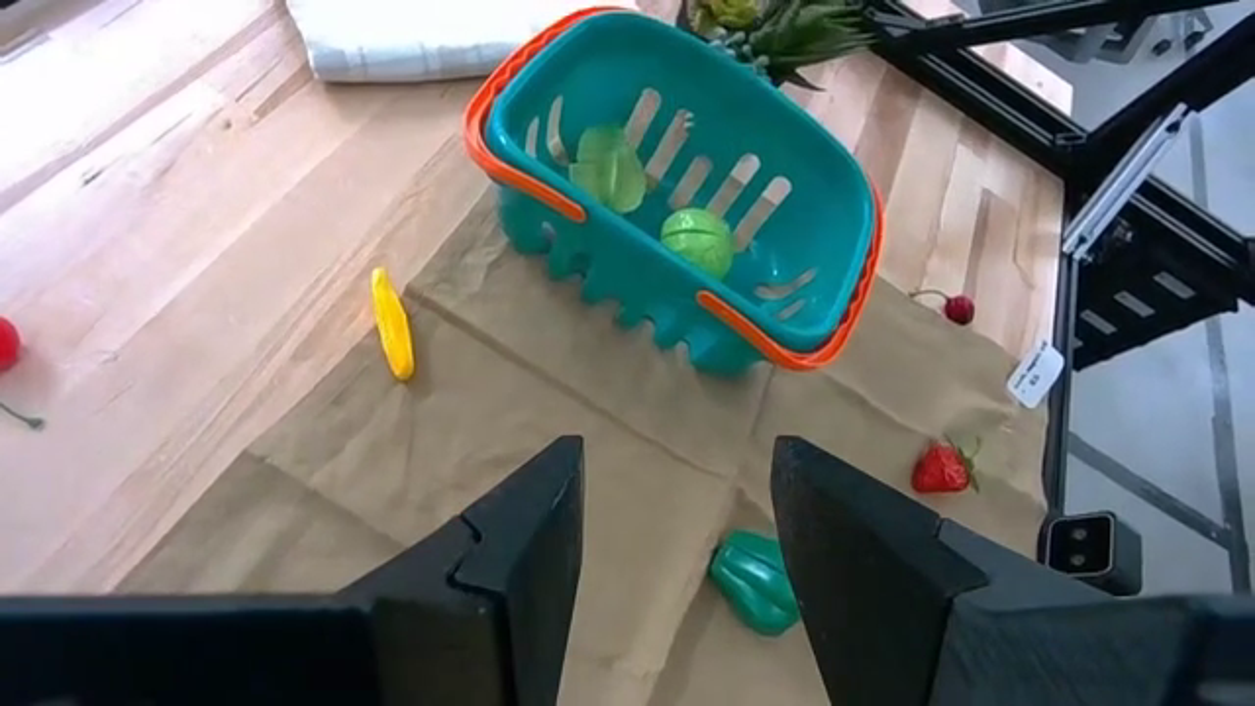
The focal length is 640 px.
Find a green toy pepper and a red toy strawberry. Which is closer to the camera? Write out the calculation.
Green toy pepper: pixel (748, 565), depth: about 33.6 cm
Red toy strawberry: pixel (944, 473), depth: about 41.3 cm
Depths: 33.6 < 41.3
Closer: green toy pepper
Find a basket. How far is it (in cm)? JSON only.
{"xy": [742, 157], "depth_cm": 42.5}
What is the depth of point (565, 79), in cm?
39.2
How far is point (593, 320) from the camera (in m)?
0.395
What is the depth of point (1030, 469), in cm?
46.7
